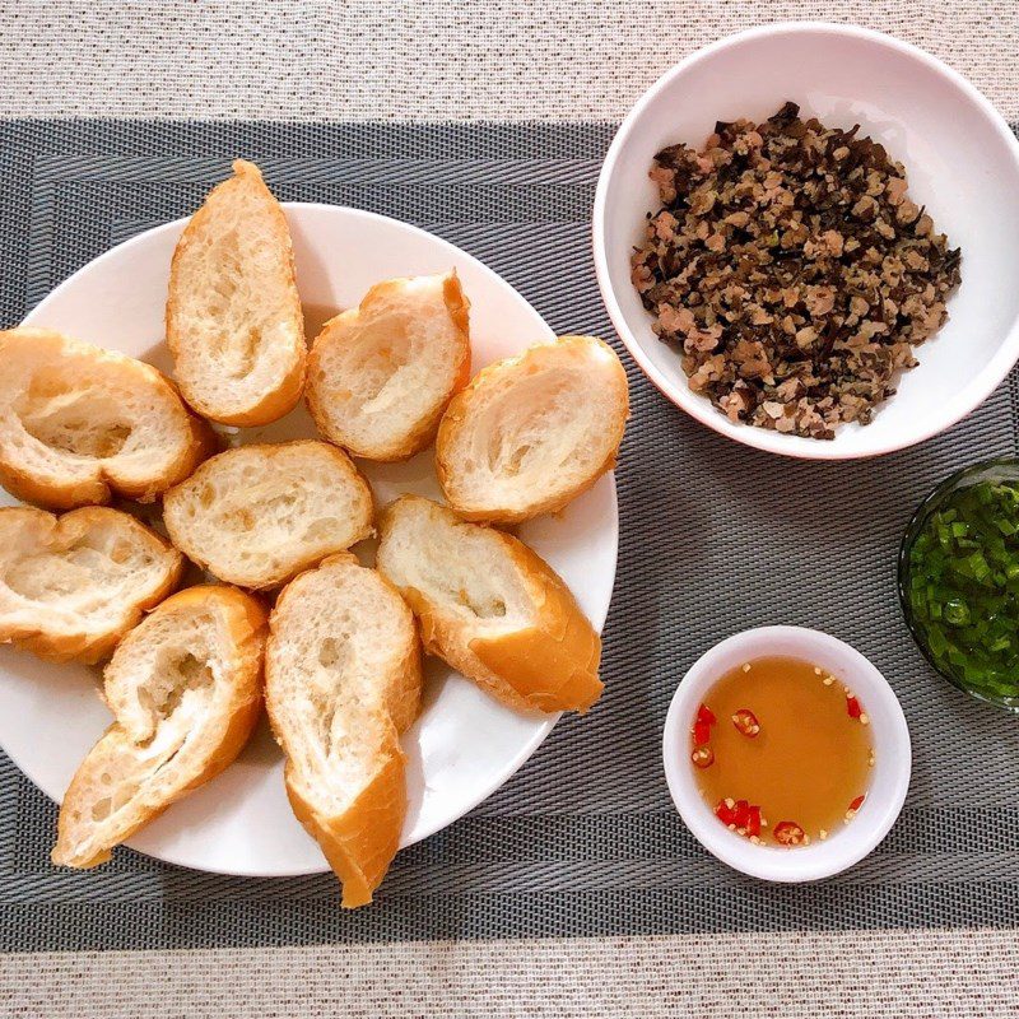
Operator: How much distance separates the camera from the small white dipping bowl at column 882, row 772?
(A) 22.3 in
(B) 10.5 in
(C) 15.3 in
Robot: A
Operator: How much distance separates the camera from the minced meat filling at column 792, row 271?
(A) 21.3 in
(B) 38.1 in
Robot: A
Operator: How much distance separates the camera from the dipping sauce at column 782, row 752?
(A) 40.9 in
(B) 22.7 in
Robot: B
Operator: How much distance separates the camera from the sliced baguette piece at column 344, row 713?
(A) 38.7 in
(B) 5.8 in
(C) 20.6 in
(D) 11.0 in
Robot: C
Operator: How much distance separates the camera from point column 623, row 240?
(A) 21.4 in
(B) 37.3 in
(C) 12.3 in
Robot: A
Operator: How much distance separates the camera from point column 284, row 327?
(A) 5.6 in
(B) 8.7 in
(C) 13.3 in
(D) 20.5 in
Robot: D
